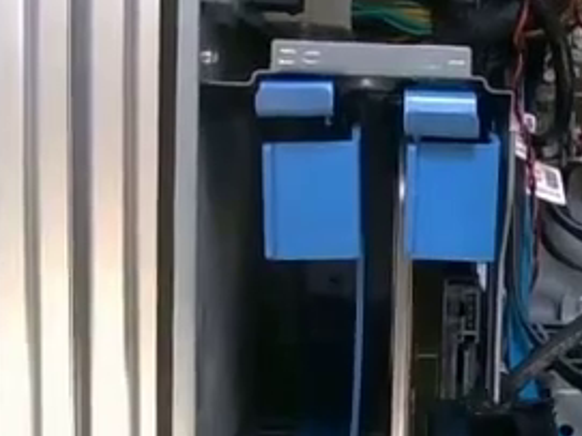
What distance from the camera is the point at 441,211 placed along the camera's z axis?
186mm

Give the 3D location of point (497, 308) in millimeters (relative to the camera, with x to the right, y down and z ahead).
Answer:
(48, 21, 196)

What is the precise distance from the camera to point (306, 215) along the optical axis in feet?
0.619

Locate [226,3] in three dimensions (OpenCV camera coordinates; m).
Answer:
(-0.014, -0.049, 0.194)

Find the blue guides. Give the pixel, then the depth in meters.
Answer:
[310,198], 0.188 meters

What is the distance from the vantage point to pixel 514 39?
25.6 cm

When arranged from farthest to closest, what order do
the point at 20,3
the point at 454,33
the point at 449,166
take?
the point at 20,3
the point at 454,33
the point at 449,166

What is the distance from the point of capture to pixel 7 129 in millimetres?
344

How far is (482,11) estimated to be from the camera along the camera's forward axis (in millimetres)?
257

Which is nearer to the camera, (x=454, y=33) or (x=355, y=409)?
(x=355, y=409)

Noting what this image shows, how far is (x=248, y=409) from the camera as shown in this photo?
28.9 centimetres

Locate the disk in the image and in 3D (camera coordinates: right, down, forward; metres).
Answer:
(447, 327), at (0.036, 0.025, 0.194)

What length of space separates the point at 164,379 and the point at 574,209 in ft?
0.651

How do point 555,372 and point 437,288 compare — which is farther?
point 555,372

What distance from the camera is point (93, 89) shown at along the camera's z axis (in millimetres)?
341

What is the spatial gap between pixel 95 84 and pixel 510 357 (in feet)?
0.632

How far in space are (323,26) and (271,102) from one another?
62 mm

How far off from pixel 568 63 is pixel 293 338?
6.07 inches

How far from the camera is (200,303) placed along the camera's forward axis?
19.8 cm
